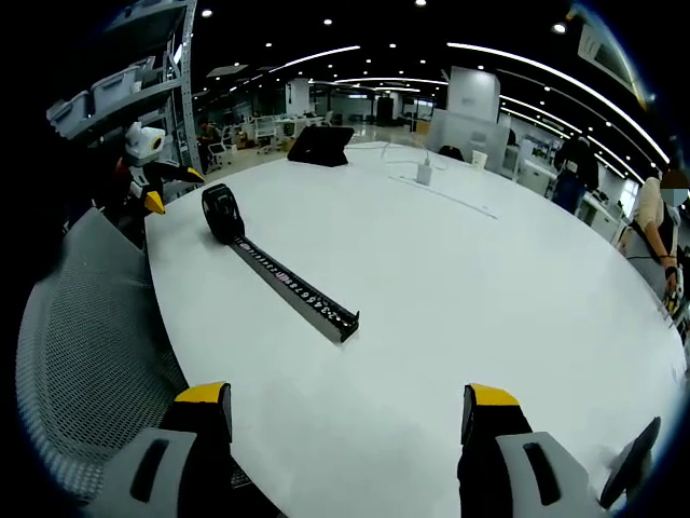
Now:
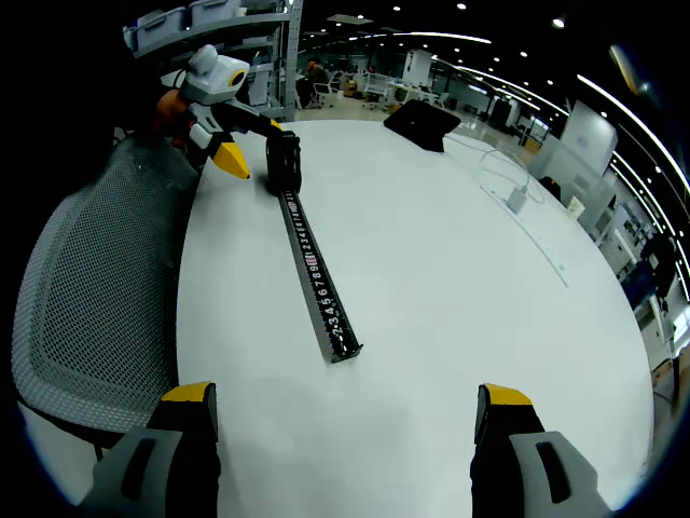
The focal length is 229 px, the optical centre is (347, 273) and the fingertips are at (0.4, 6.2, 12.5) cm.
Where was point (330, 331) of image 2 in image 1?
[327, 317]
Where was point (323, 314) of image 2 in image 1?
[315, 308]
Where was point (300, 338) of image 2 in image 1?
[299, 335]
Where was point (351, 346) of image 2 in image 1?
[350, 319]
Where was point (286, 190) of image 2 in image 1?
[233, 236]
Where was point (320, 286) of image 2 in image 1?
[301, 291]
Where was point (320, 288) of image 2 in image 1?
[302, 293]
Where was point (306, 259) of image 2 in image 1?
[279, 278]
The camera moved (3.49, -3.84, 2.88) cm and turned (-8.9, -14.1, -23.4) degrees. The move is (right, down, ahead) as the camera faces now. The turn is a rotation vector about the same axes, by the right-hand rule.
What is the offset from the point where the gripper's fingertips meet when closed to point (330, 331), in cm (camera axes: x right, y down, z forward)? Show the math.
Match in image 1: (327, 317)
Lens distortion: small
Corrected for the turn = (327, 317) rotated by (8.9, 14.1, 23.4) degrees = (374, 282)
Disparity in y = 282 - 331 = -49 px
Pixels from centre = 282 - 273 = 9 px
Depth = (focal length × move down - pixels from centre × move ahead) / disparity = (229 × (-3.84) - 9 × 2.88) / (-49) = (-879.36 - 25.92) / (-49) = -905.28 / (-49) = 18.5 cm
Right of the camera = (x - centre x) × depth / focal length = (330 - 347) × 18.5 / 229 = -1.4 cm
Down from the camera = (y - centre y) × depth / focal length = (331 - 273) × 18.5 / 229 = 4.7 cm
From the fingertips = (right, down, depth) - fingertips = (-1.4, 4.7, 18.5) - (0.4, 6.2, 12.5) = (-1.8, -1.5, 6.0) cm
Between the fingers? no
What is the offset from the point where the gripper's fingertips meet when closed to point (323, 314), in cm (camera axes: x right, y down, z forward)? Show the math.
Match in image 1: (315, 308)
Lens distortion: small
Corrected for the turn = (315, 308) rotated by (8.9, 14.1, 23.4) degrees = (366, 269)
Disparity in y = 269 - 314 = -45 px
Pixels from centre = 269 - 273 = -4 px
Depth = (focal length × move down - pixels from centre × move ahead) / disparity = (229 × (-3.84) - (-4) × 2.88) / (-45) = (-879.36 - (-11.52)) / (-45) = -867.84 / (-45) = 19.3 cm
Right of the camera = (x - centre x) × depth / focal length = (323 - 347) × 19.3 / 229 = -2.0 cm
Down from the camera = (y - centre y) × depth / focal length = (314 - 273) × 19.3 / 229 = 3.5 cm
From the fingertips = (right, down, depth) - fingertips = (-2.0, 3.5, 19.3) - (0.4, 6.2, 12.5) = (-2.4, -2.7, 6.8) cm
Between the fingers? no
